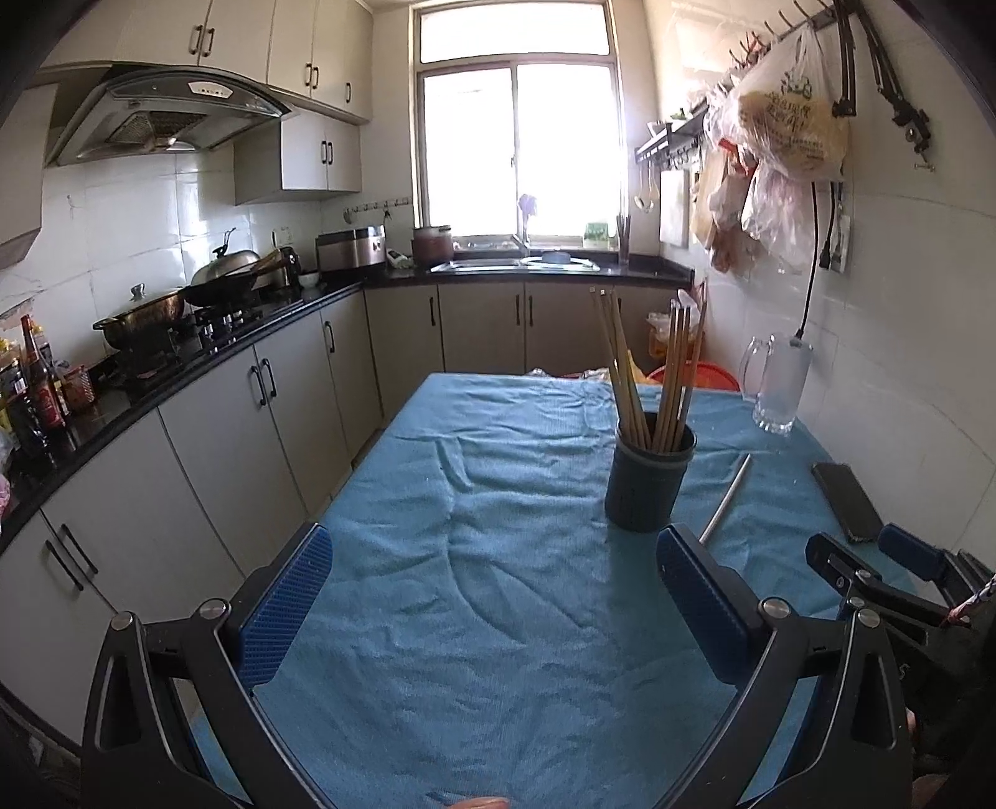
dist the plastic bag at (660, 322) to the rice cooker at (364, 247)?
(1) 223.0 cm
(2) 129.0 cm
(2) 129.0 cm
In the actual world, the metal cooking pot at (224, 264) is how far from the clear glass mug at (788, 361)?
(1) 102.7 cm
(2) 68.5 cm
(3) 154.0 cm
(3) 154.0 cm
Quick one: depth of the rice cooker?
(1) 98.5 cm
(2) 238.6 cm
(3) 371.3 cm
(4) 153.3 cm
(4) 153.3 cm
